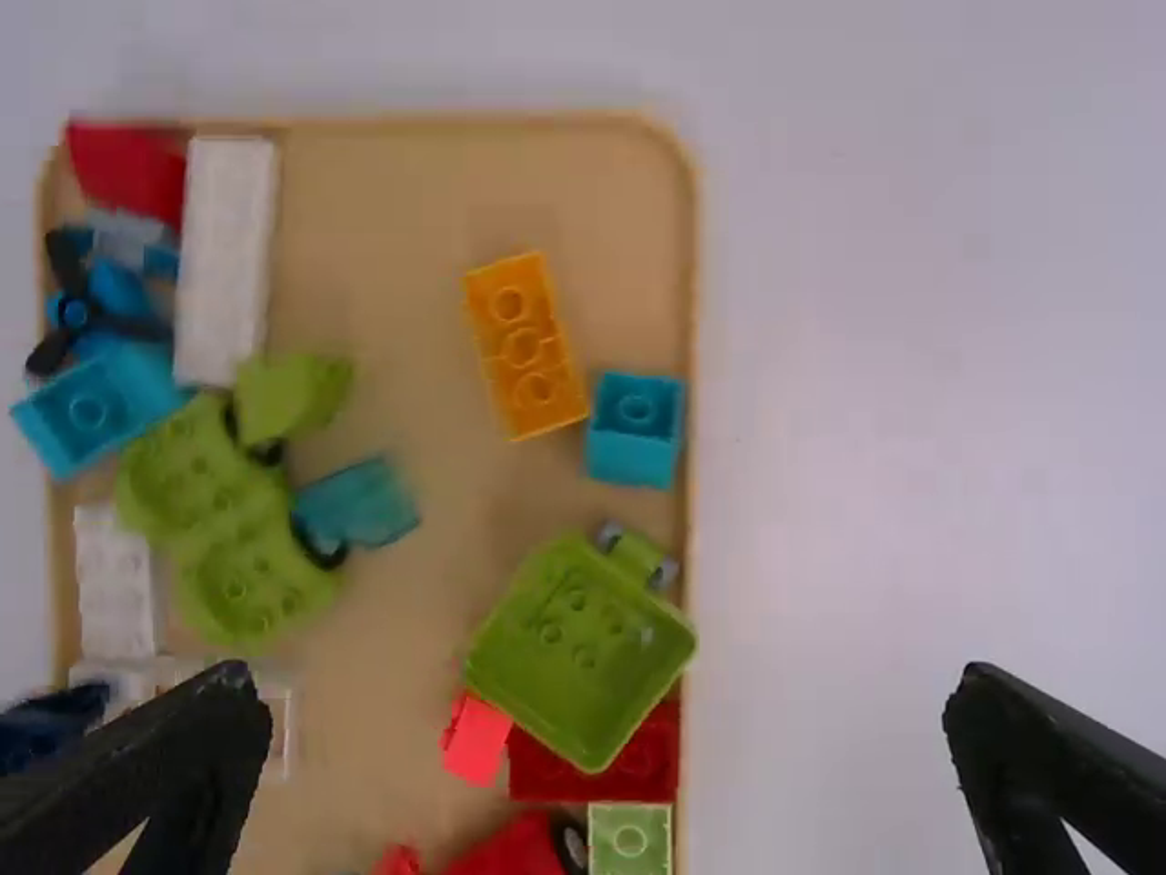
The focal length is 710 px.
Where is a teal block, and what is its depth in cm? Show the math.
Position in the image: (634, 432)
Endpoints: (629, 486), (641, 375)
Size in pixels = sqrt((641 - 629)**2 + (486 - 375)**2) = 112 px
True size ~ 4.2 cm
Depth = focal length * true size / size in pixels = 710 * 4.2 / 112 = 26.6 cm
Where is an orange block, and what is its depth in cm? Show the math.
Position in the image: (527, 347)
Endpoints: (496, 262), (553, 429)
Size in pixels = sqrt((553 - 496)**2 + (429 - 262)**2) = 176 px
True size ~ 6.6 cm
Depth = focal length * true size / size in pixels = 710 * 6.6 / 176 = 26.6 cm
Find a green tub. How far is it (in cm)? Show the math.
Position in the image: (582, 653)
Endpoints: (525, 729), (655, 544)
Size in pixels = sqrt((655 - 525)**2 + (729 - 544)**2) = 226 px
True size ~ 8.1 cm
Depth = focal length * true size / size in pixels = 710 * 8.1 / 226 = 25.4 cm
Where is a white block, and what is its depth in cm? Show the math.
Position in the image: (221, 254)
Endpoints: (215, 385), (236, 137)
Size in pixels = sqrt((236 - 215)**2 + (385 - 137)**2) = 249 px
True size ~ 9.6 cm
Depth = focal length * true size / size in pixels = 710 * 9.6 / 249 = 27.4 cm
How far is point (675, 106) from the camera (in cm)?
27.5
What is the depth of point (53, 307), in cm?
27.7
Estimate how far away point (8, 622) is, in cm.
31.3
